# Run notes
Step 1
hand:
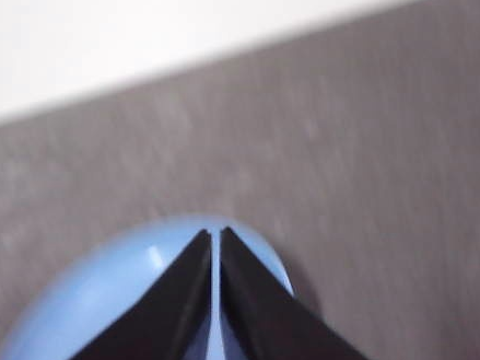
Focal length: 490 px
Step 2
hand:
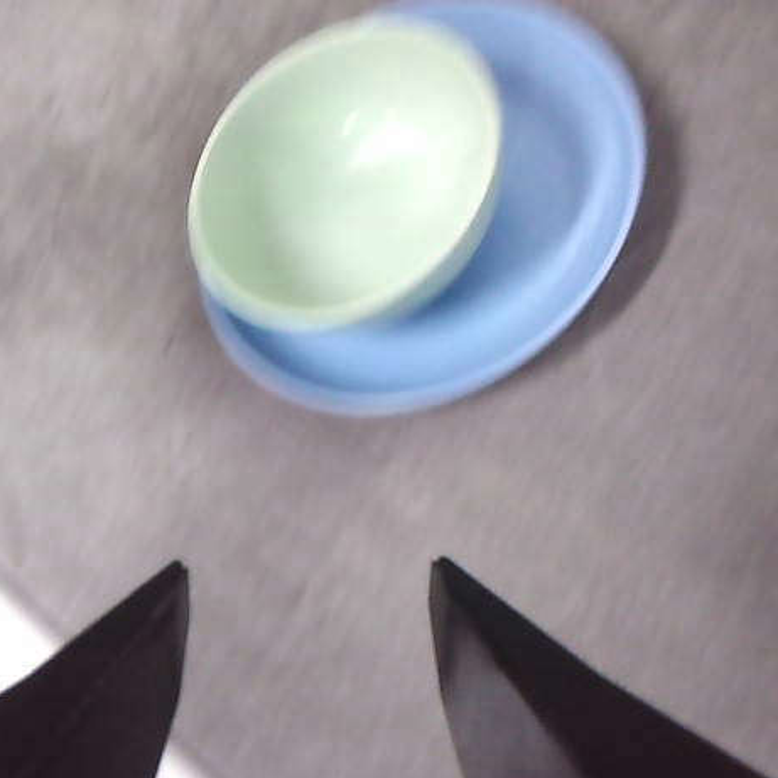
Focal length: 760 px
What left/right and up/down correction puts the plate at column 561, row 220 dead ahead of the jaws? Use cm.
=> right: 10.6 centimetres, up: 2.8 centimetres
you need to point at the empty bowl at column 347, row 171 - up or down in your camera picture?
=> up
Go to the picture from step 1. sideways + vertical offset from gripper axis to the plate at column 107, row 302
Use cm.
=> left: 8.0 centimetres, down: 18.5 centimetres
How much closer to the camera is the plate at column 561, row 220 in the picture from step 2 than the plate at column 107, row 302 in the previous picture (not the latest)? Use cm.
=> 5.3 centimetres
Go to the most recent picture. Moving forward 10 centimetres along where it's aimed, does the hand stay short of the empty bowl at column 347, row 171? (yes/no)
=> yes
